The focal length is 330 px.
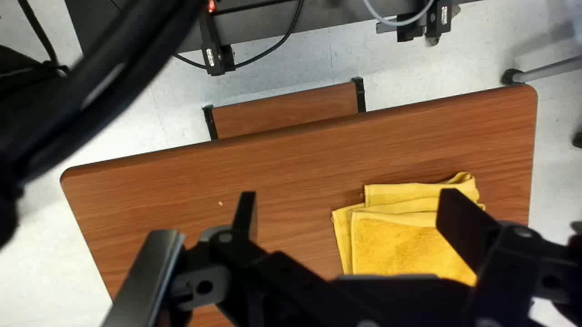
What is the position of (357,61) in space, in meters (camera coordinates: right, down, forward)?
(0.225, -0.365, 1.169)

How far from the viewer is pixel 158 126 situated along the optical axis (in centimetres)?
121.1

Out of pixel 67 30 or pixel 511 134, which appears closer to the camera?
pixel 511 134

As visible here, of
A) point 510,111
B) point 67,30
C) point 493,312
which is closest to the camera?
point 493,312

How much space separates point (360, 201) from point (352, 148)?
0.075 metres

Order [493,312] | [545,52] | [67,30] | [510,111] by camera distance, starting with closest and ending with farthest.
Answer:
[493,312]
[510,111]
[67,30]
[545,52]

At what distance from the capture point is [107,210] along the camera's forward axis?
426 mm

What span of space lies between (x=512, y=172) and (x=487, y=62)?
939 mm

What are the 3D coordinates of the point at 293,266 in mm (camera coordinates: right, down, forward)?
(0, 28, 91)

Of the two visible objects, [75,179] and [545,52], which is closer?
[75,179]

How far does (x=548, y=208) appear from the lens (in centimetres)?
136.5

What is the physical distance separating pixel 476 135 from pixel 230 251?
40.0 centimetres

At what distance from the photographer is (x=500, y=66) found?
119.7 centimetres

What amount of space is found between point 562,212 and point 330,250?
4.573 ft

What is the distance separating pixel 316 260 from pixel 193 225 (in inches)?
6.92

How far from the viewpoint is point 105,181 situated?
1.352 feet

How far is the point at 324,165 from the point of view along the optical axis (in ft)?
1.382

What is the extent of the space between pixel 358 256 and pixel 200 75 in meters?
0.927

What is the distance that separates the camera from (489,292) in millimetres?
79

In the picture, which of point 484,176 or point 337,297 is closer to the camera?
point 337,297

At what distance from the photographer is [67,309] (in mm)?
1384

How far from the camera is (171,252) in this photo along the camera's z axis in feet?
0.339

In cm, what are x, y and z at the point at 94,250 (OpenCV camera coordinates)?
(-26.5, 11.5, 44.7)
